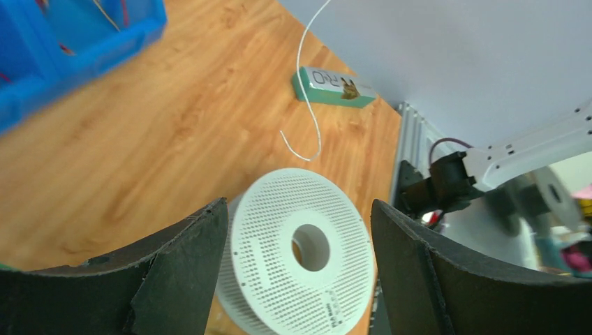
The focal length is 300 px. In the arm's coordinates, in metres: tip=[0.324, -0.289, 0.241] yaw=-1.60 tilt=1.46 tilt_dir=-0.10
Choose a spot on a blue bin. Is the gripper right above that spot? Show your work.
Blue bin: pixel (46, 72)
Spot straight below the gripper: (185, 283)
Gap right in the picture: about -0.168 m
Gap up in the picture: about 0.147 m
Picture right, in the arm's axes = (cos(yaw), sin(yaw)) = (cos(-1.60), sin(-1.60)) = (-0.029, -1.000)
Picture up, in the arm's axes = (-sin(yaw), cos(yaw)) = (1.000, -0.029)
Move = gap right * picture right + gap up * picture up = -0.168 * (-0.029, -1.000) + 0.147 * (1.000, -0.029) = (0.152, 0.164) m
Goal = tip + move = (0.324, -0.289) + (0.152, 0.164) = (0.476, -0.125) m
Distance to move = sqrt(0.152^2 + 0.164^2) = 0.224 m
Lined up (within 0.02 m)? 0.224 >= 0.02, so no
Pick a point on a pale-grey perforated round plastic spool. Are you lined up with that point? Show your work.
Pale-grey perforated round plastic spool: pixel (280, 298)
Spot straight below the gripper: (185, 283)
Gap right in the picture: about 0.080 m
Gap up in the picture: about -0.016 m
Picture right, in the arm's axes = (cos(yaw), sin(yaw)) = (cos(-1.60), sin(-1.60)) = (-0.029, -1.000)
Picture up, in the arm's axes = (-sin(yaw), cos(yaw)) = (1.000, -0.029)
Move = gap right * picture right + gap up * picture up = 0.080 * (-0.029, -1.000) + (-0.016) * (1.000, -0.029) = (-0.018, -0.080) m
Goal = tip + move = (0.324, -0.289) + (-0.018, -0.080) = (0.306, -0.369) m
Distance to move = sqrt((-0.018)^2 + (-0.080)^2) = 0.082 m
Lined up (within 0.02 m)? 0.082 >= 0.02, so no
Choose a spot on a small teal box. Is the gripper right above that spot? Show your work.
Small teal box: pixel (331, 87)
Spot straight below the gripper: (185, 283)
Gap right in the picture: about 0.183 m
Gap up in the picture: about 0.354 m
Picture right, in the arm's axes = (cos(yaw), sin(yaw)) = (cos(-1.60), sin(-1.60)) = (-0.029, -1.000)
Picture up, in the arm's axes = (-sin(yaw), cos(yaw)) = (1.000, -0.029)
Move = gap right * picture right + gap up * picture up = 0.183 * (-0.029, -1.000) + 0.354 * (1.000, -0.029) = (0.349, -0.193) m
Goal = tip + move = (0.324, -0.289) + (0.349, -0.193) = (0.673, -0.482) m
Distance to move = sqrt(0.349^2 + (-0.193)^2) = 0.399 m
Lined up (within 0.02 m)? 0.399 >= 0.02, so no
